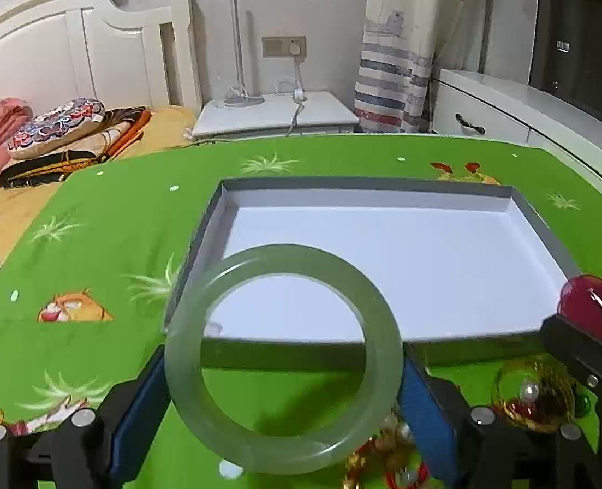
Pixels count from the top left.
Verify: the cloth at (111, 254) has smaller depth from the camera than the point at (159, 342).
nope

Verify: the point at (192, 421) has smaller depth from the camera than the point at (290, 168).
yep

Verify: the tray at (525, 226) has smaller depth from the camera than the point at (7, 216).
yep

